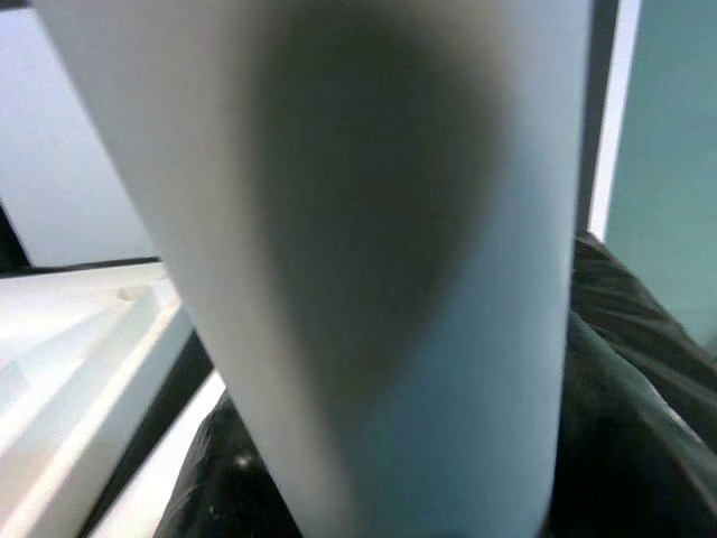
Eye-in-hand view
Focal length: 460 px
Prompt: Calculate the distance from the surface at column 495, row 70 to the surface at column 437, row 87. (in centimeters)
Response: Approximately 0.6cm

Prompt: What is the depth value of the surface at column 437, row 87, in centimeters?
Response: Approximately 4.2cm

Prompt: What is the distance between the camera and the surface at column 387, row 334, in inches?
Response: Approximately 2.0in

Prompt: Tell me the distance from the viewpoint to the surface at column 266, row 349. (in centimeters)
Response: Approximately 5.4cm

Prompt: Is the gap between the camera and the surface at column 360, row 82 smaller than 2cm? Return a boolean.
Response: False

